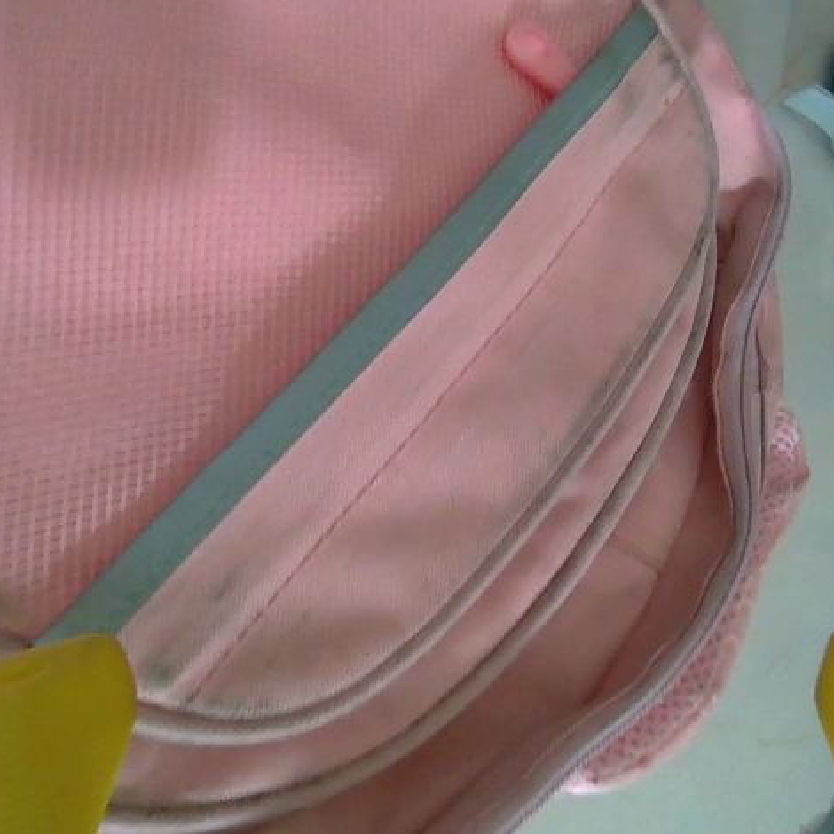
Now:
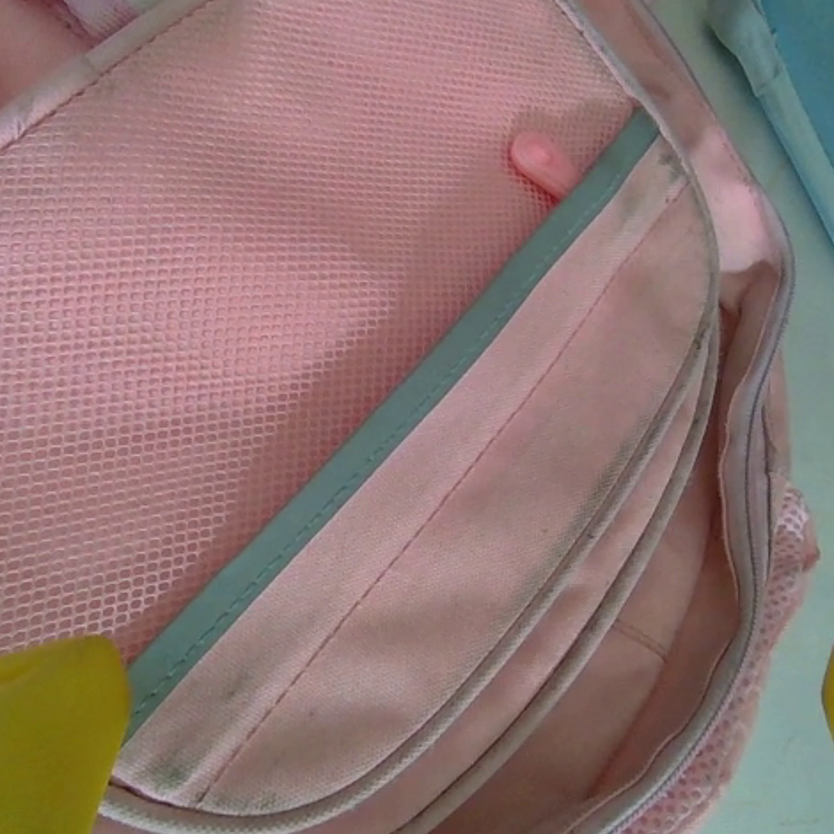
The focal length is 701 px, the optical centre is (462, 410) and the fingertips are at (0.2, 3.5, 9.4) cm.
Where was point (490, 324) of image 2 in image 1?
[486, 218]
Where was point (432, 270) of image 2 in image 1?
[424, 160]
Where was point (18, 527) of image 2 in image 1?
out of view
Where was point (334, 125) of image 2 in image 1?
[319, 1]
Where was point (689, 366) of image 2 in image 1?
[688, 273]
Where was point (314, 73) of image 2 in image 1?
out of view
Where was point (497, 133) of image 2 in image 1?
[491, 22]
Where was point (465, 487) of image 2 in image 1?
[462, 386]
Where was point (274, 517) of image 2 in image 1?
[262, 411]
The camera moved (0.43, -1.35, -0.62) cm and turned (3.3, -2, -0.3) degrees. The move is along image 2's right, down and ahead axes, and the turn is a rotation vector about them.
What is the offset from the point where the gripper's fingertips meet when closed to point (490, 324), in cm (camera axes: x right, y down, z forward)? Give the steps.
In image 1: (486, 218)
Lens distortion: small
Corrected for the turn = (486, 218) rotated by (-3.3, 2, 0.3) degrees = (511, 261)
Shift in y = 261 - 324 = -63 px
Pixels from centre = 261 - 410 = -149 px
Depth = (focal length * move down - pixels from centre * move ahead) / shift = (701 * (-1.35) - (-149) * (-0.62)) / (-63) = (-946.35 - 92.38) / (-63) = -1038.73 / (-63) = 16.5 cm
Right of the camera = (x - centre x) * depth / focal length = (490 - 462) * 16.5 / 701 = 0.7 cm
Down from the camera = (y - centre y) * depth / focal length = (324 - 410) * 16.5 / 701 = -2.0 cm
Offset = (right, down, depth) - fingertips = (0.7, -2.0, 16.5) - (0.2, 3.5, 9.4) = (0.5, -5.5, 7.1) cm
Between the fingers? no
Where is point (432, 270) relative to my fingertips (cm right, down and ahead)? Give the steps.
In image 1: (424, 160)
Lens distortion: small
Corrected for the turn = (424, 160) rotated by (-3.3, 2, 0.3) degrees = (450, 205)
Shift in y = 205 - 270 = -65 px
Pixels from centre = 205 - 410 = -205 px
Depth = (focal length * move down - pixels from centre * move ahead) / shift = (701 * (-1.35) - (-205) * (-0.62)) / (-65) = (-946.35 - 127.1) / (-65) = -1073.45 / (-65) = 16.5 cm
Right of the camera = (x - centre x) * depth / focal length = (432 - 462) * 16.5 / 701 = -0.7 cm
Down from the camera = (y - centre y) * depth / focal length = (270 - 410) * 16.5 / 701 = -3.3 cm
Offset = (right, down, depth) - fingertips = (-0.7, -3.3, 16.5) - (0.2, 3.5, 9.4) = (-0.9, -6.8, 7.1) cm
Between the fingers? no
